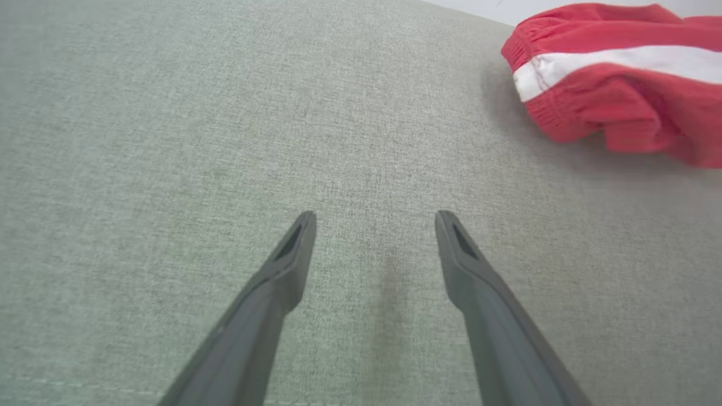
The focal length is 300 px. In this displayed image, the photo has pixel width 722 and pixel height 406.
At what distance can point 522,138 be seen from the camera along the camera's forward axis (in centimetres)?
19.9

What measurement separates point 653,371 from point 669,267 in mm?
70

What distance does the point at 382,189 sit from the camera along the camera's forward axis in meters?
0.157

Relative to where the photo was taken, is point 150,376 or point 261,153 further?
point 261,153

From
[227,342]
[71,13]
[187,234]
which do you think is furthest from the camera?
[71,13]

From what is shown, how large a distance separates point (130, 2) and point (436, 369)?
31.9 centimetres

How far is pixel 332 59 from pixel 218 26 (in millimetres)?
86

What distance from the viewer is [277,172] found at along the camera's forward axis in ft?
0.497

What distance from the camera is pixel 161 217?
131mm

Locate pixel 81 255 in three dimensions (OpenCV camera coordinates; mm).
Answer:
(-114, 21, 118)

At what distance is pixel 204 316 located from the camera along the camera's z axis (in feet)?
0.379

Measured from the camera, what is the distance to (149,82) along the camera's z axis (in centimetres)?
16.8

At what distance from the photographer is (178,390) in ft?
0.175

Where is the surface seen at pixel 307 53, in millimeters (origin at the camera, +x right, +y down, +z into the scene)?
(-37, -105, 209)

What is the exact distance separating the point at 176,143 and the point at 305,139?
0.064 metres

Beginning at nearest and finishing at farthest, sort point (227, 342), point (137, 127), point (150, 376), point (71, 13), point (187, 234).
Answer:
point (227, 342) < point (150, 376) < point (187, 234) < point (137, 127) < point (71, 13)

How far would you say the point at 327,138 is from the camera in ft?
0.550

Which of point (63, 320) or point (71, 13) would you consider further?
point (71, 13)

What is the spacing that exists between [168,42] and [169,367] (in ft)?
0.636

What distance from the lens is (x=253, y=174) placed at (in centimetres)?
14.8

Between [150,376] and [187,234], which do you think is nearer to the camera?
[150,376]

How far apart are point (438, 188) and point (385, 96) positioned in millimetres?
76

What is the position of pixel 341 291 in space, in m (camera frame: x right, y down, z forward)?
(-0.008, 0.039, 0.129)
